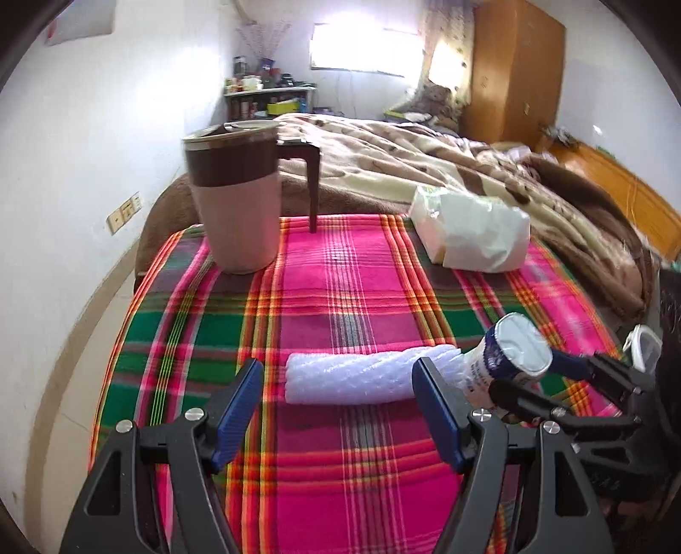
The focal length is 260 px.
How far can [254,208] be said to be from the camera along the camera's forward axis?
0.20 metres

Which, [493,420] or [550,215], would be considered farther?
[550,215]

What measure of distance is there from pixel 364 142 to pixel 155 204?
711 millimetres

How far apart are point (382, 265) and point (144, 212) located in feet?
4.38

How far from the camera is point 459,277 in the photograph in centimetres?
25.6

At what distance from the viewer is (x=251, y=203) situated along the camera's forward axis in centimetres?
19.4

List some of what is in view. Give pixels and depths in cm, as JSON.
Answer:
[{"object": "brown blanket", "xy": [447, 171], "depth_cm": 67.7}, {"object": "white tissue pack", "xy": [473, 230], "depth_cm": 23.8}, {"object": "plaid cloth", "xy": [341, 281], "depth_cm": 23.7}]

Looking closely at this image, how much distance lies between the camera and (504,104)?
1251 mm

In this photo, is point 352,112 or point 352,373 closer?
point 352,373

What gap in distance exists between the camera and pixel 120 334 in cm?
17.5

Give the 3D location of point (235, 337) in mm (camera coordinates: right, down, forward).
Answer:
(-76, 32, 185)

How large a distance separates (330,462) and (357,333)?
0.10 metres

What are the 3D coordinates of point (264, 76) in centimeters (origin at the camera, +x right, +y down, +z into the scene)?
(-64.2, -192.5, 165.4)

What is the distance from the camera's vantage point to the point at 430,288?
24.1 centimetres

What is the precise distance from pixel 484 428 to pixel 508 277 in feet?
0.86

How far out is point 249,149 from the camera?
165mm

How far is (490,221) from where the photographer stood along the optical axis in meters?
0.24

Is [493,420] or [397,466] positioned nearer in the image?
[493,420]
